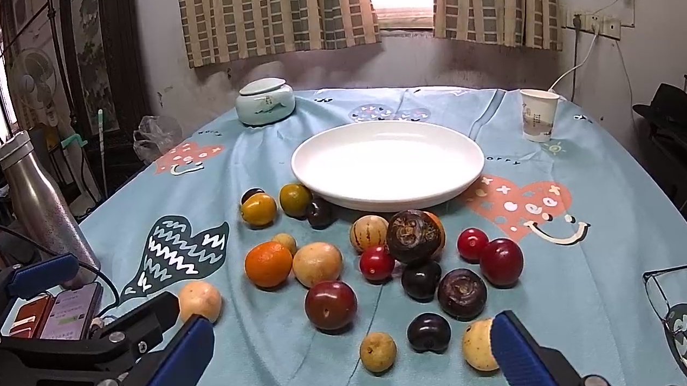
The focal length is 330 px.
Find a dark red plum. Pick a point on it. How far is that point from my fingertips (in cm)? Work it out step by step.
Where the fingertips would meet: pixel (356, 312), depth ≈ 12.9 cm
Dark red plum: pixel (330, 306), depth ≈ 24.2 cm
Ahead = object depth - fingertip depth = 24.2 - 12.9 = 11.3 cm
Right of the fingertips ≈ -1.9 cm
Down from the fingertips ≈ 2.7 cm
Distance = √(ahead² + right² + down²) = √(11.3² + (-1.9)² + 2.7²) = 11.8 cm
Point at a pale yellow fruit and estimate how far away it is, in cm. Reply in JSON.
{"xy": [478, 346], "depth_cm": 19.9}
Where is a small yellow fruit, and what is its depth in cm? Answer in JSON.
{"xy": [377, 353], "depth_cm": 21.1}
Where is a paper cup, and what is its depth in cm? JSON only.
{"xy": [538, 115], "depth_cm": 48.2}
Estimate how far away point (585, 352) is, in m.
0.195
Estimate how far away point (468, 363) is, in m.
0.206
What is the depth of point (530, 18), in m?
0.851
